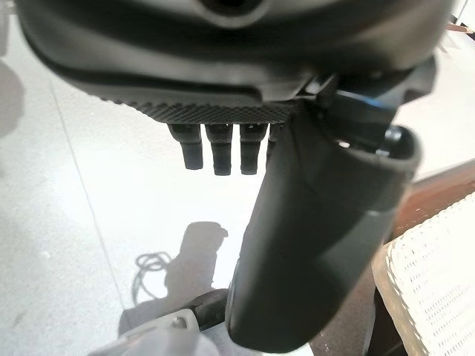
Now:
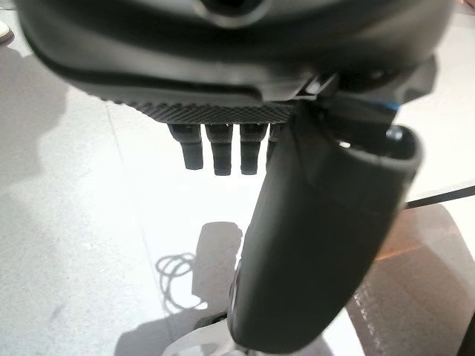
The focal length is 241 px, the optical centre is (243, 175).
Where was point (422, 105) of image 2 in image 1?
hidden
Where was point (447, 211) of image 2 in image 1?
hidden
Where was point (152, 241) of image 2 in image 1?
[112, 246]
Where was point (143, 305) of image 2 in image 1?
[104, 306]
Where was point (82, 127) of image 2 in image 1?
[35, 135]
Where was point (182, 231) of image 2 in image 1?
[141, 235]
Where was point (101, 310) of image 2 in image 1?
[63, 314]
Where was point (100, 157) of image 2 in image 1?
[55, 166]
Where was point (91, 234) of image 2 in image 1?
[49, 243]
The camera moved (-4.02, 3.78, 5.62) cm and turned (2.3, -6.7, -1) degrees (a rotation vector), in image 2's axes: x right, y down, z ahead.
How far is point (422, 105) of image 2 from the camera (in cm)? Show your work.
Match in image 1: hidden, so can't triangulate
Estimated depth ≈ 76.4 cm
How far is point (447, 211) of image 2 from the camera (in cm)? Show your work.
Match in image 1: hidden, so can't triangulate
Estimated depth ≈ 62.0 cm
